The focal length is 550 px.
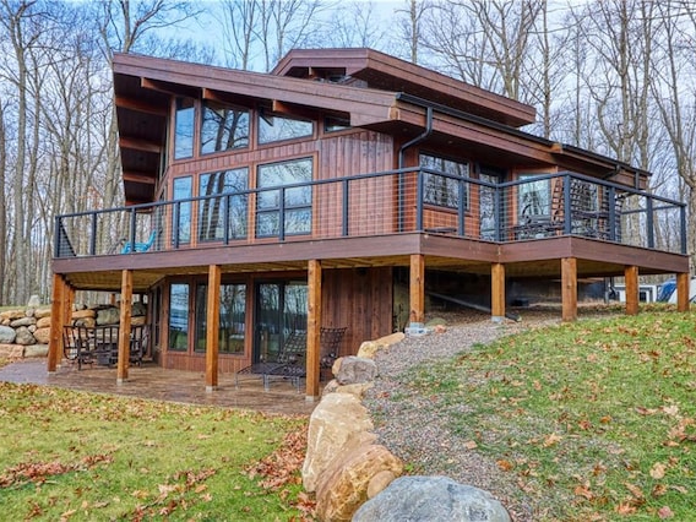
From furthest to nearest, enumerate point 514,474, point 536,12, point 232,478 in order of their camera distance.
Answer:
point 536,12, point 232,478, point 514,474

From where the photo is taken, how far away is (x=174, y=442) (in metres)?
6.10

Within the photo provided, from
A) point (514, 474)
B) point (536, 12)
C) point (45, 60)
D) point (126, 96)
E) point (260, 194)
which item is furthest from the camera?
point (45, 60)

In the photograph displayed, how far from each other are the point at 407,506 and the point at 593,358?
346cm

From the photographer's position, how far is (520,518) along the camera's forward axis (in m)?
3.33

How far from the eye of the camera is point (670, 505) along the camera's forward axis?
11.1 ft

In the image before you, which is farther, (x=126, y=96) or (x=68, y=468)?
(x=126, y=96)

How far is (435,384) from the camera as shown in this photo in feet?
18.5

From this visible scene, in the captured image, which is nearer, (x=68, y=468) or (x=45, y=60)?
(x=68, y=468)

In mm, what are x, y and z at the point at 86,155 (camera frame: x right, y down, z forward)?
(-12973, -5254, 27118)

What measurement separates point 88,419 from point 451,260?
5566 millimetres

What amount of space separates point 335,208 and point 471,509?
296 inches

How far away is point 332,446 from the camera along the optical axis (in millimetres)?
4635

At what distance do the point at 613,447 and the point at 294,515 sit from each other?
2.38 metres

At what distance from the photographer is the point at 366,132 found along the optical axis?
10194mm

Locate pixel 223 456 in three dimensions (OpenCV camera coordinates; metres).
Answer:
(-1.26, 1.98, 5.58)

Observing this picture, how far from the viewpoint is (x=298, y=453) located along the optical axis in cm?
555

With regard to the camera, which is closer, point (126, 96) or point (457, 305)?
point (457, 305)

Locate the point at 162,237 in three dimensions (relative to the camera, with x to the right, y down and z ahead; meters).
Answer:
(-4.53, -0.58, 13.39)

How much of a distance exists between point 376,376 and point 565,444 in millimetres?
2412

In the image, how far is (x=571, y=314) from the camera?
8113 mm

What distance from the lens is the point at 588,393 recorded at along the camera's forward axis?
495cm

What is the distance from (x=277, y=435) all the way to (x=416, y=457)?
261cm
